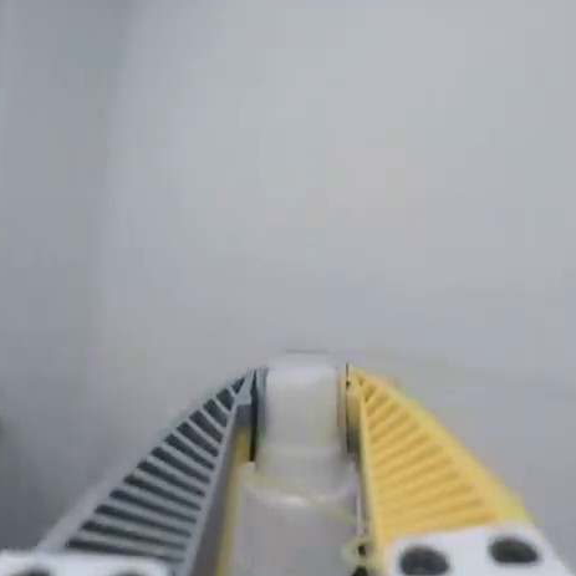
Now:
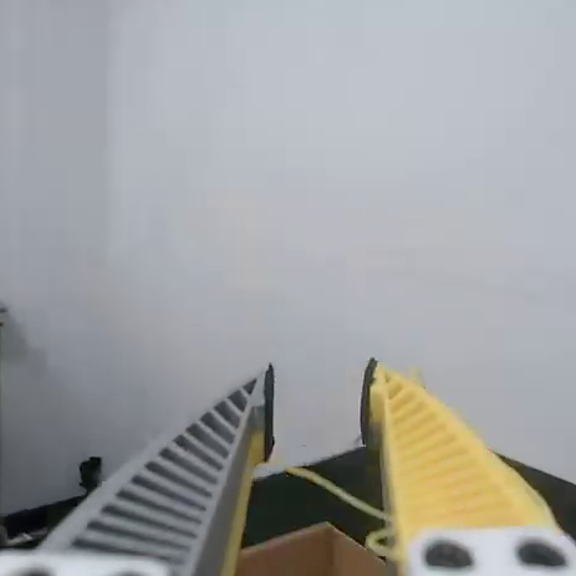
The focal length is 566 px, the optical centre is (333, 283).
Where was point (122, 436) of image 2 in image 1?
hidden
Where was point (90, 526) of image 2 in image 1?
on the gripper
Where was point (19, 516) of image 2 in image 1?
out of view
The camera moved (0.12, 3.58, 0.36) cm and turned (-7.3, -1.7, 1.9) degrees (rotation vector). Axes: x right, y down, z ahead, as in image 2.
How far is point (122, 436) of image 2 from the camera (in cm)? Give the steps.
Match in image 1: hidden, so can't triangulate
Depth by eye ≈ 148.7 cm
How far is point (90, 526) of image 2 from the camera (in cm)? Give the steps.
Match in image 1: it moves with the camera, so can't triangulate
Depth by eye ≈ 8.2 cm
